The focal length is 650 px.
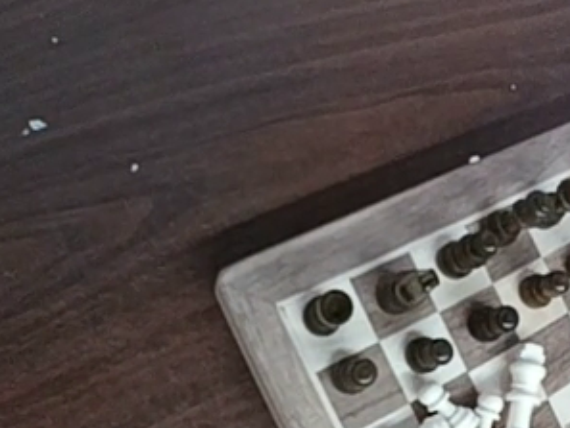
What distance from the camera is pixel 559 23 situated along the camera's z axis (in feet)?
1.191

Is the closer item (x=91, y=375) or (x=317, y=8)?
(x=91, y=375)

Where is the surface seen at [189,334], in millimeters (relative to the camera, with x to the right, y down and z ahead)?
(-43, 54, 284)

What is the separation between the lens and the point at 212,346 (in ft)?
0.933

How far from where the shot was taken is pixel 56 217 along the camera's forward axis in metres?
0.290

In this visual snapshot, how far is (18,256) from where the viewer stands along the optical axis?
283 mm

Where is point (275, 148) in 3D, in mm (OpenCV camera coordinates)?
(-5, -32, 314)

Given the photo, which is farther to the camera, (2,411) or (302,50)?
(302,50)

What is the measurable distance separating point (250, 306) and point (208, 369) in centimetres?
3.9

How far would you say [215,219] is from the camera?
0.300m

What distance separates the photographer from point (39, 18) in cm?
31.6

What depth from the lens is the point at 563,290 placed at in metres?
0.267

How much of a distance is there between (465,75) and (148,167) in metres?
0.176

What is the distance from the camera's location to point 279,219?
0.305 metres

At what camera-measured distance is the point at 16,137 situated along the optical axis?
11.72 inches

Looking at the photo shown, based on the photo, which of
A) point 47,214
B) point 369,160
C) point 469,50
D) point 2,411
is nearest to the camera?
point 2,411

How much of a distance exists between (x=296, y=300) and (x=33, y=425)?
0.131 meters

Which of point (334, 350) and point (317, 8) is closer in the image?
point (334, 350)

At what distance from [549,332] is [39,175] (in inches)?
9.93

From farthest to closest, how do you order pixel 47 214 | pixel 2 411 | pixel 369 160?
pixel 369 160
pixel 47 214
pixel 2 411

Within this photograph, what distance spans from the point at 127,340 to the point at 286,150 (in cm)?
11.8

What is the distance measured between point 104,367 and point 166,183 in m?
0.090

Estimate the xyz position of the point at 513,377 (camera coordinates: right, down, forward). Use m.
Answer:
(0.100, 0.071, 0.265)
